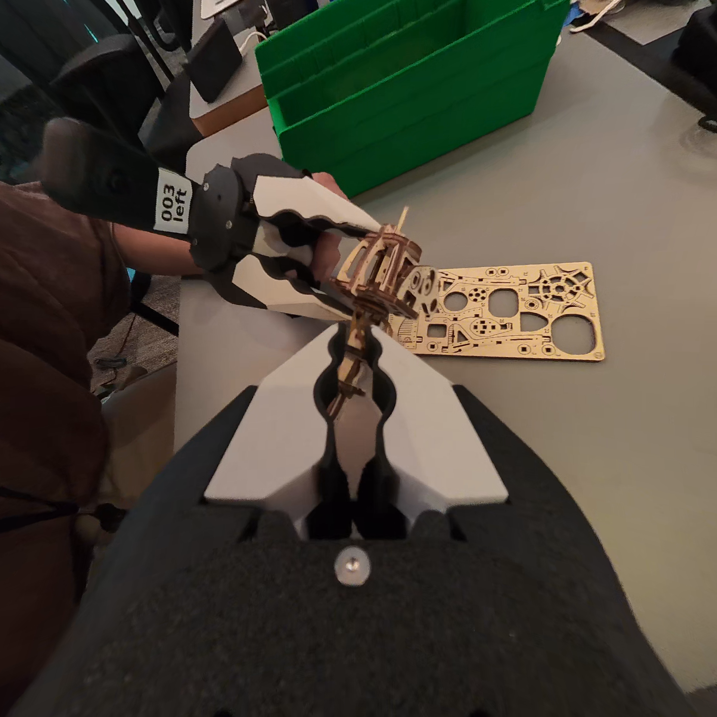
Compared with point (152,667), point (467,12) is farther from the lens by 0.347 metres.
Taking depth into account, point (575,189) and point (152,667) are 0.397 metres apart.
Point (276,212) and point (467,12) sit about 0.448 metres from each other.
